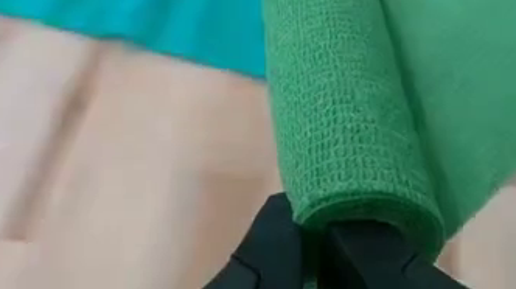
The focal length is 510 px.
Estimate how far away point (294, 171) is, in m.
0.10
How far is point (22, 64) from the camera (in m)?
0.24
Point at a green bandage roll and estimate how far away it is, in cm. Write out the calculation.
Pixel: (342, 92)
Edge pixels: (273, 121), (402, 88)
Apparent size = √((402 - 273)² + (121 - 88)²) = 133 px
Physical size ≈ 3.0 cm
Depth = focal length · physical size / apparent size = 510 · 3.0 / 133 = 11.5 cm
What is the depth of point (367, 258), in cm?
7.3
